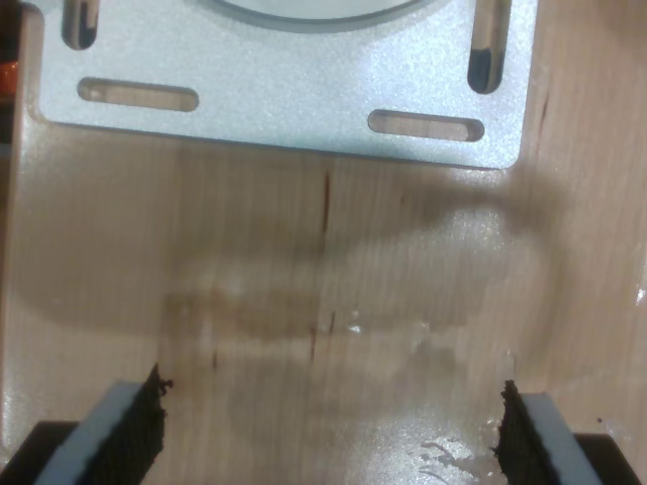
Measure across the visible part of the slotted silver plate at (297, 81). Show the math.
Physical size ≈ 12.9 cm
Edges: (41, 83), (528, 83)
Size in pixels = 528 − 41 = 487 px
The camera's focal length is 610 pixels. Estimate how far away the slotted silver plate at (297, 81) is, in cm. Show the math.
Depth = focal length × physical size ÷ size in pixels = 610 × 12.9 ÷ 487 = 16.2 cm
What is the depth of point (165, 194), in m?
0.171
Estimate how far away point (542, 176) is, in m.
0.175
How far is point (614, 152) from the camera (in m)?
0.175
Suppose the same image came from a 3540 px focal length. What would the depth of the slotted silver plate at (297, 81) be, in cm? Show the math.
Depth = focal length × physical size ÷ size in pixels = 3540 × 12.9 ÷ 487 = 93.8 cm
